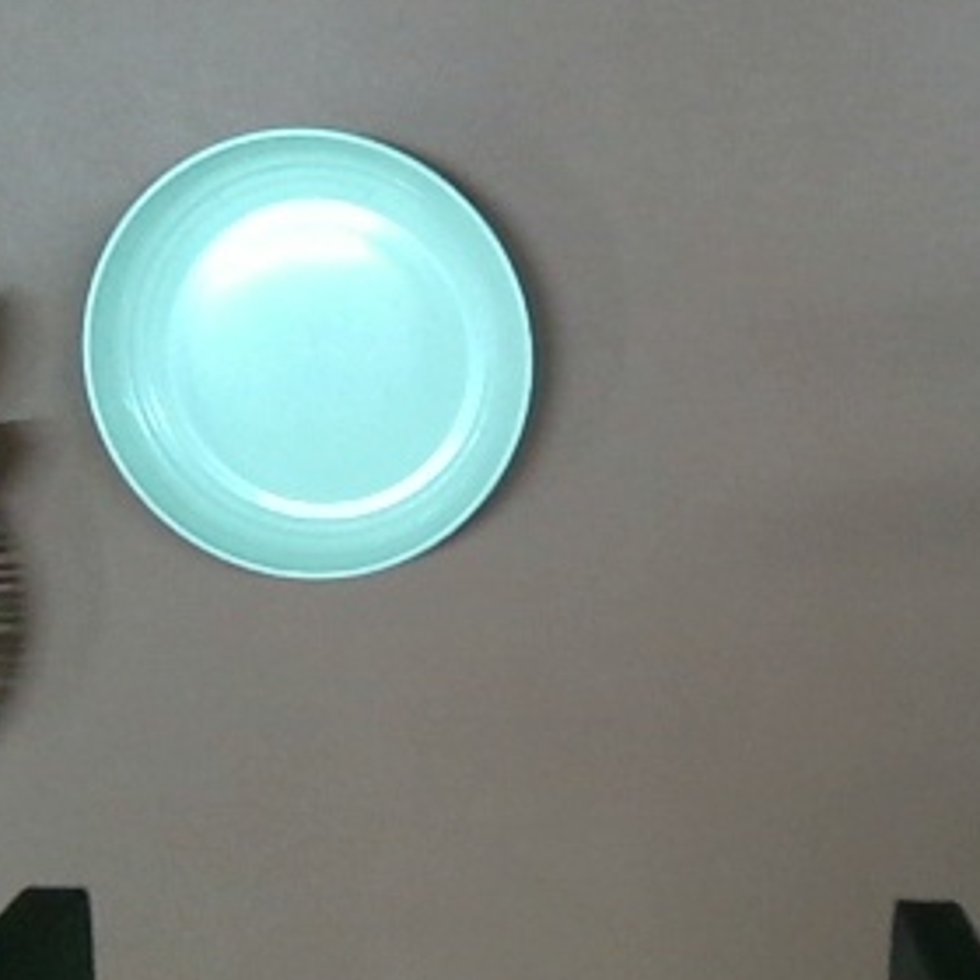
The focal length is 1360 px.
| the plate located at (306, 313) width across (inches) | 7.8 |
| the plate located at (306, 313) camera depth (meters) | 0.612 |
